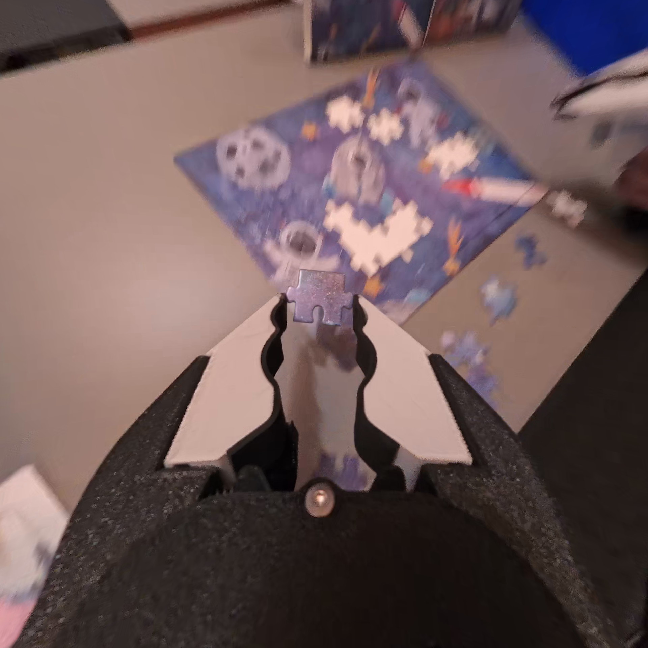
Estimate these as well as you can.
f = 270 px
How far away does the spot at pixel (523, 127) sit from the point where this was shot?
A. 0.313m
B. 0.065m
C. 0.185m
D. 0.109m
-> A
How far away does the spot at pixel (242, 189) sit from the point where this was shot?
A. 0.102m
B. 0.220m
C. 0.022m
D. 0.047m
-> B
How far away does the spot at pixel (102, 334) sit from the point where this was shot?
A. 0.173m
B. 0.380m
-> A
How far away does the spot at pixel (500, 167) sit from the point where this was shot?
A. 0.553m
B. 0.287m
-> B
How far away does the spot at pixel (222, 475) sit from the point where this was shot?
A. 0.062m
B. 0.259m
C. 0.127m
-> A
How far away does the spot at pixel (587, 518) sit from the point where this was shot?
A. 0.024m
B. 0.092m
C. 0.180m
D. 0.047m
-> C
